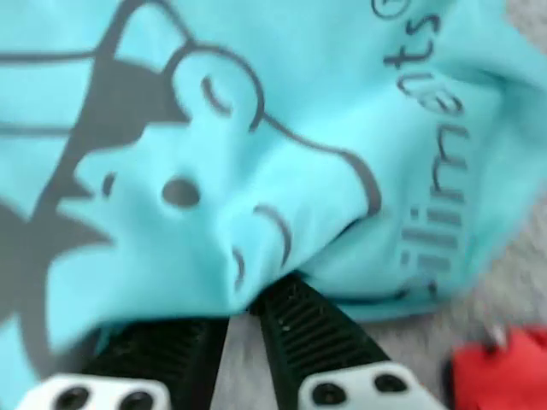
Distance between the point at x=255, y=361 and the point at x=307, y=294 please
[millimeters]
about 48 mm
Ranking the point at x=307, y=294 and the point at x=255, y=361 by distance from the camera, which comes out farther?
the point at x=255, y=361
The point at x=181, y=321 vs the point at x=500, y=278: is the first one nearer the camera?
yes
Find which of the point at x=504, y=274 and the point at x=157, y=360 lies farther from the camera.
the point at x=504, y=274
